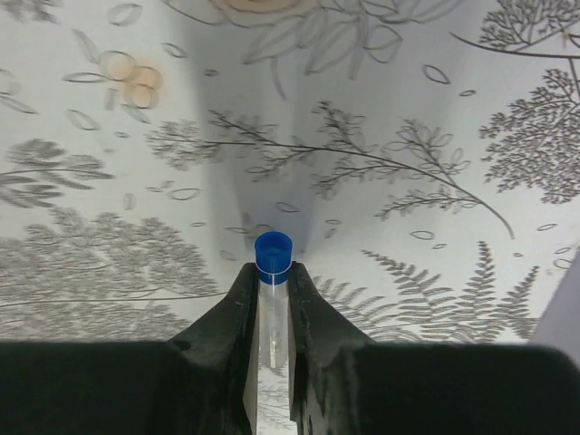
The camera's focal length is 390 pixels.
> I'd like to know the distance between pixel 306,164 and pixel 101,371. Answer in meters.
Around 0.103 meters.
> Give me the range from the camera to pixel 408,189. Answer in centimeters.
It's roughly 13.4 centimeters from the lens.
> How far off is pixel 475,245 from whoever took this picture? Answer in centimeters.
Around 14.9 centimeters.
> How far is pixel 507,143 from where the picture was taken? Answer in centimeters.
12.3 centimeters or so.
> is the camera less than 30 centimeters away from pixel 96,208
yes
